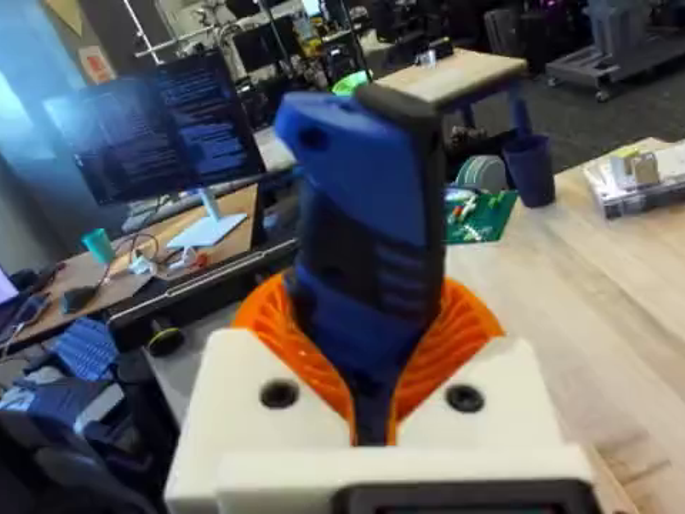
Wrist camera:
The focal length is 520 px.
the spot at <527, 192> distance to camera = 844 mm
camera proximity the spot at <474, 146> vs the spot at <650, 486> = The spot at <650, 486>
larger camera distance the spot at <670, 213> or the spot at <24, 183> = The spot at <24, 183>
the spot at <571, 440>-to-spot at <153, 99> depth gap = 1007 mm
